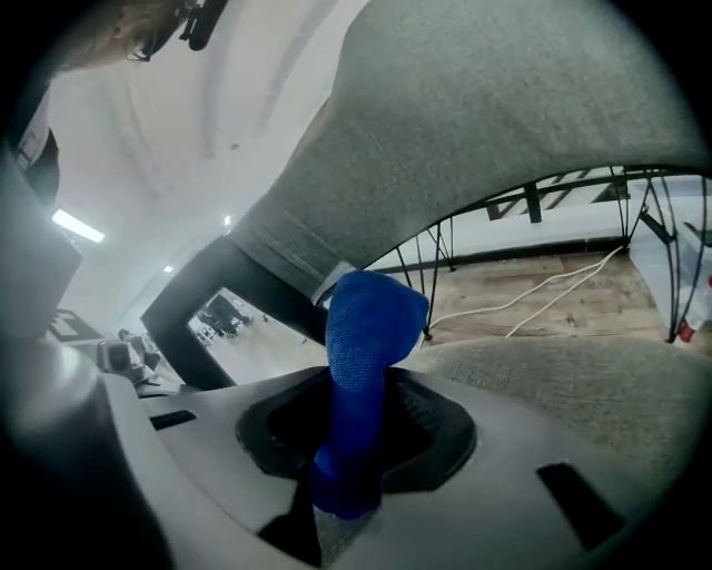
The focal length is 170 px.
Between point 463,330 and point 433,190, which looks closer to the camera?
point 433,190

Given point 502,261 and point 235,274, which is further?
point 502,261

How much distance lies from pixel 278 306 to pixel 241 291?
36 millimetres

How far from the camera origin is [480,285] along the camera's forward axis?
2.151 feet

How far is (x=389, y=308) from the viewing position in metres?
0.101

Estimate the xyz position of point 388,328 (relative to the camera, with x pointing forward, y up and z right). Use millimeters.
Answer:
(96, -26, 19)

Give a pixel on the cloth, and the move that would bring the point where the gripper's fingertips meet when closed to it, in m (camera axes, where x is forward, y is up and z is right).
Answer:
(364,334), offset (-0.015, 0.025, 0.011)

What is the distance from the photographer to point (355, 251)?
15.4 centimetres

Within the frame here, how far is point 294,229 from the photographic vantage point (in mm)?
136

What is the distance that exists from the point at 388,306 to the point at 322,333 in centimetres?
9.5

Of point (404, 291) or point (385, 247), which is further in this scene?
point (385, 247)

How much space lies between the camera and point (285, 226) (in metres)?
0.133

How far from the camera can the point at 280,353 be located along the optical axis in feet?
4.207

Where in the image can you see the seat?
(556, 374)

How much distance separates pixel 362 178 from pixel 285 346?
57.96 inches

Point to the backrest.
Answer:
(501, 123)

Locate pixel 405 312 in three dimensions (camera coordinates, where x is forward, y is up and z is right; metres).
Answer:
(0.104, -0.017, 0.031)

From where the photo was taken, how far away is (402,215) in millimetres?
141

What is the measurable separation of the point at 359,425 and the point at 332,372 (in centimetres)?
3.3

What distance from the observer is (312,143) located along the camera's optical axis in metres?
0.127
